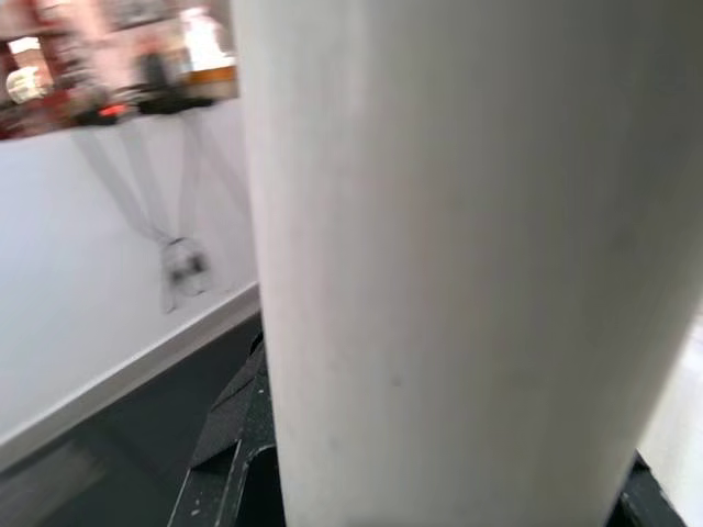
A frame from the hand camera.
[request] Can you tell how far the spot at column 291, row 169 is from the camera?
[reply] Its depth is about 4.7 centimeters.
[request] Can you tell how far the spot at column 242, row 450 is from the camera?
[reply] Its depth is about 6.4 centimeters.
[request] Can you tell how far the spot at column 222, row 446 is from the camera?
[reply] Its depth is about 6.6 centimeters.
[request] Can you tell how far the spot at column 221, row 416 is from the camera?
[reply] Its depth is about 7.2 centimeters.
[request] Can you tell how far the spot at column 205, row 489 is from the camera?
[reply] Its depth is about 6.1 centimeters.
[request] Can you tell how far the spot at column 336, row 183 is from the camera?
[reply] Its depth is about 4.5 centimeters.
